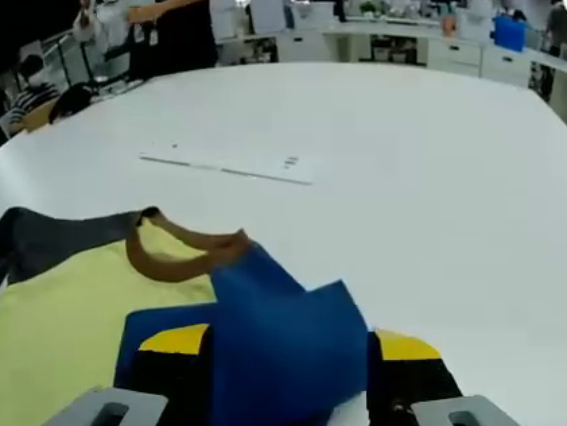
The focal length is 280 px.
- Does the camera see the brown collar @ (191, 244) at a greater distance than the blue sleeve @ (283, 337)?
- Yep
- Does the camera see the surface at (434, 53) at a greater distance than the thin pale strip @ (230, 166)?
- Yep
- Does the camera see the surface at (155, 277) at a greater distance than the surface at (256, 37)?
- Nope
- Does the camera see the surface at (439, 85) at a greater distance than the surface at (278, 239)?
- Yep
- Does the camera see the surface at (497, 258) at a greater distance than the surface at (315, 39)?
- Nope
